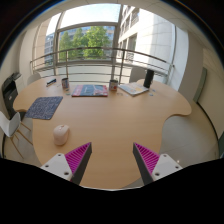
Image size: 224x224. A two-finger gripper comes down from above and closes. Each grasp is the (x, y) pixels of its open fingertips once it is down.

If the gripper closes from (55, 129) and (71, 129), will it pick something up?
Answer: Yes

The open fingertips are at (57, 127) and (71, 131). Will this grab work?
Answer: Yes

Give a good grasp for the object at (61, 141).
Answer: [[53, 136], [69, 136]]

